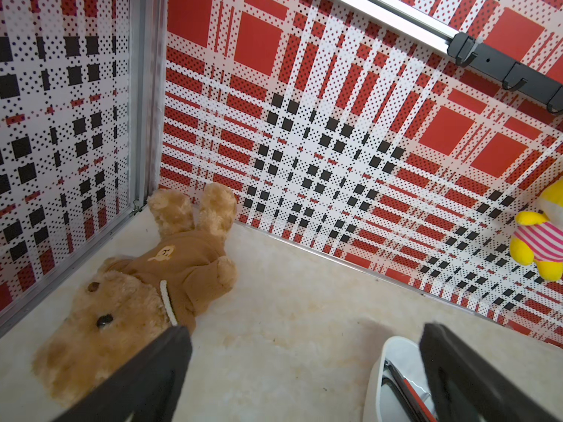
Query: Approach-axis distance from fingertips to the brown plush bear, please. Measure in cm.
Result: 15.2
Query: Is the brown plush bear positioned to the left or right of the gripper in this frame?
Result: left
